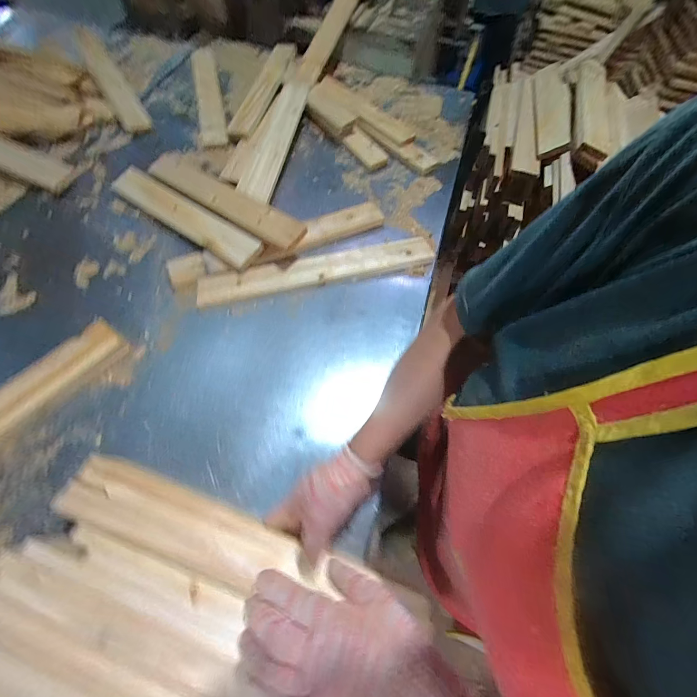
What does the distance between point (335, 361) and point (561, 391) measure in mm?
481

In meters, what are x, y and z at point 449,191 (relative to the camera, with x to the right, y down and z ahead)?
(0.291, -0.450, 0.937)

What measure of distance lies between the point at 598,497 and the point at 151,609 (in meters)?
0.487

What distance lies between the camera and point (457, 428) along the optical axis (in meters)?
0.265

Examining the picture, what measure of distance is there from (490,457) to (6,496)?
2.297 ft

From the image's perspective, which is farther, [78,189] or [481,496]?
[78,189]

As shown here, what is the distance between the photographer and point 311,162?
0.954 m

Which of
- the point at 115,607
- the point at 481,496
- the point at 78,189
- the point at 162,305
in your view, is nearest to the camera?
the point at 481,496

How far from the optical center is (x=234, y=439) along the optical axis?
559 millimetres

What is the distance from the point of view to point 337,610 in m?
0.269

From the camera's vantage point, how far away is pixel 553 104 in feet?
3.408

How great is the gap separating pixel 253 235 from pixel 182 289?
0.621 ft

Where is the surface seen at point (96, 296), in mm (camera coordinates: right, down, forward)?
(-533, -111, 689)

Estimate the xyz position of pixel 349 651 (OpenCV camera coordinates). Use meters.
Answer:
(0.001, 0.232, 0.250)

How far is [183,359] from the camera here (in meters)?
0.626

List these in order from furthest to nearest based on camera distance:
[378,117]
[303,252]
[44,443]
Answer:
[378,117] → [303,252] → [44,443]

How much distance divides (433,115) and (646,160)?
1.231 metres

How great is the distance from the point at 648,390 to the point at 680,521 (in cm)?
5.7

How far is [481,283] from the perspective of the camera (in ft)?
1.030

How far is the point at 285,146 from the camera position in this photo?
0.913m

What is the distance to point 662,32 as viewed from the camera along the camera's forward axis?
1.613 meters

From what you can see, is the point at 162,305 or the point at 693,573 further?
the point at 162,305

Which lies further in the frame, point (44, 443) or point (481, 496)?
point (44, 443)
